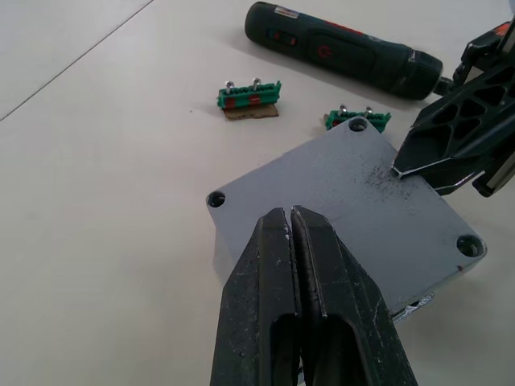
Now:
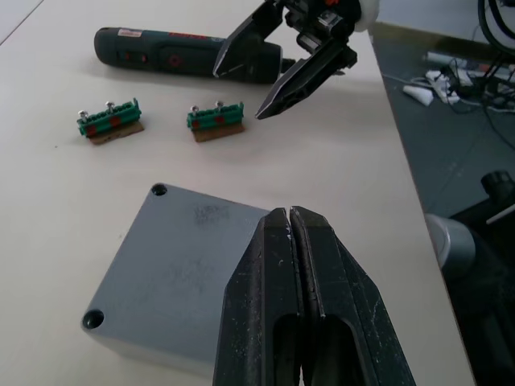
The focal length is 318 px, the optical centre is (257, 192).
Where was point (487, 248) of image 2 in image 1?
out of view
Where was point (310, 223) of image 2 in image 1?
on the gripper
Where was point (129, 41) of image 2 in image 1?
[284, 21]
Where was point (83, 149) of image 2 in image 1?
[215, 121]
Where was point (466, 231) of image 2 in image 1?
out of view
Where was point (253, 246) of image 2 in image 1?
on the gripper
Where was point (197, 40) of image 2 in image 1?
[355, 35]
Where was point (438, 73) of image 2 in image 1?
out of view
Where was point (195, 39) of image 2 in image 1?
[354, 33]
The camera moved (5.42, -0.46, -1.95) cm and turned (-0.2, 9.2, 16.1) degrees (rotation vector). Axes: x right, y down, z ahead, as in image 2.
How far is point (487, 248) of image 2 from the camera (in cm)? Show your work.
In image 1: out of view, so can't triangulate
Depth by eye ≈ 35.0 cm
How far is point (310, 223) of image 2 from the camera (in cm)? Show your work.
In image 1: it moves with the camera, so can't triangulate
Depth by eye ≈ 7.9 cm
